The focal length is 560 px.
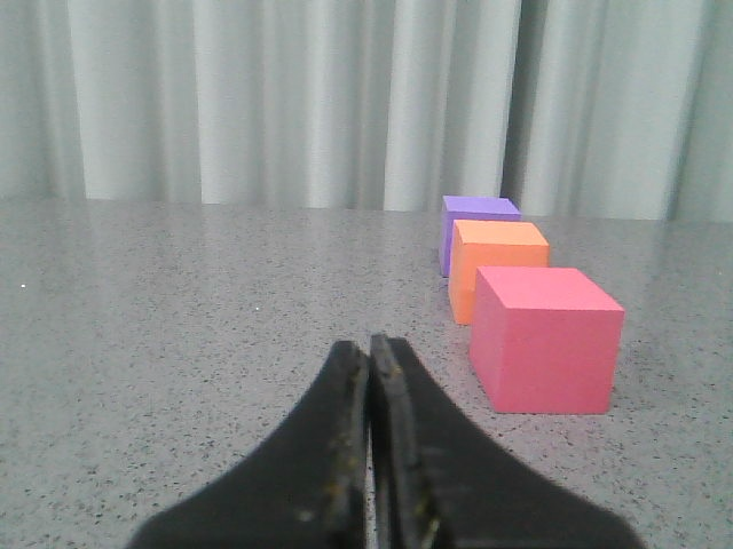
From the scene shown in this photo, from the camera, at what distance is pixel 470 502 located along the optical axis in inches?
2.45

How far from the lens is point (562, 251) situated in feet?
1.88

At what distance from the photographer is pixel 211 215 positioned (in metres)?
0.66

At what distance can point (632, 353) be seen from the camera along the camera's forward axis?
36.5cm

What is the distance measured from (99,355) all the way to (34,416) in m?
0.06

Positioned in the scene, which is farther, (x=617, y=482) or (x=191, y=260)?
(x=191, y=260)

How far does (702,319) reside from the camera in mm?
422

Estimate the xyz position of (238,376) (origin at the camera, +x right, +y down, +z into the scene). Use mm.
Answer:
(-73, 73, 320)

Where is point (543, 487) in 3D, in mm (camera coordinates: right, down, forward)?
(21, 28, 67)

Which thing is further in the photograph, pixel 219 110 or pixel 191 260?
pixel 219 110

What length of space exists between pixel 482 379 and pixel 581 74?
50.3cm

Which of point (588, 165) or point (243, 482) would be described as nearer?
point (243, 482)

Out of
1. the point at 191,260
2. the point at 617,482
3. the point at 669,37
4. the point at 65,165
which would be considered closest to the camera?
the point at 617,482

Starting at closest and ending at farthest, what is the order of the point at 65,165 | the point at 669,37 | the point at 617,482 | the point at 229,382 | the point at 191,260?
1. the point at 617,482
2. the point at 229,382
3. the point at 191,260
4. the point at 669,37
5. the point at 65,165

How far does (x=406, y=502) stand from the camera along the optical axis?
0.08 meters

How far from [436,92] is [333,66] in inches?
5.03

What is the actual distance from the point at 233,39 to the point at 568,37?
391mm

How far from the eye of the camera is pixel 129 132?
0.70m

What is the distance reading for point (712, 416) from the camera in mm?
300

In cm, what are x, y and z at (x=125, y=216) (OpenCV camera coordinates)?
(-27.3, -3.6, 63.7)

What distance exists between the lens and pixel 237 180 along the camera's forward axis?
0.72 meters

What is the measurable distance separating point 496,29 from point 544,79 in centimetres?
8.3

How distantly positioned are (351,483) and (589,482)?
21.8cm
